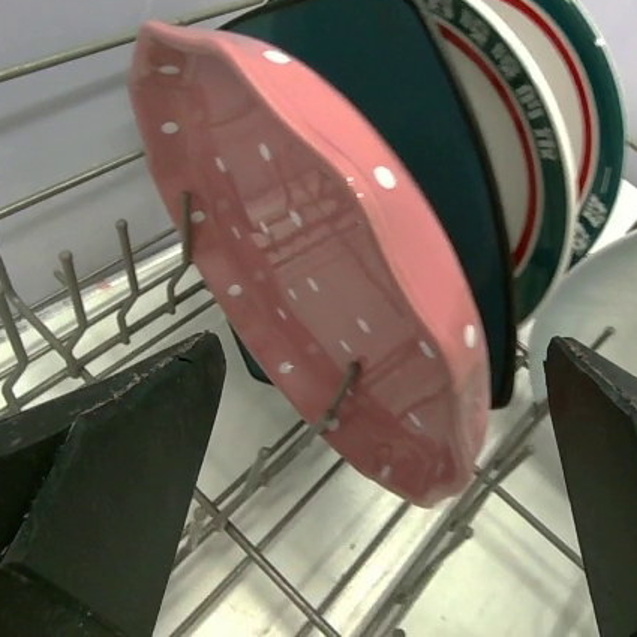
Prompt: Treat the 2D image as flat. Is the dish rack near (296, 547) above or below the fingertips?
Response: Below.

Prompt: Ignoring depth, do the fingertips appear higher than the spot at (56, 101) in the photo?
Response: No.

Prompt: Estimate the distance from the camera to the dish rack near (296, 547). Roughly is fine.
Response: About 295 mm.

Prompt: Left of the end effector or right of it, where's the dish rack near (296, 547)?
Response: Left.

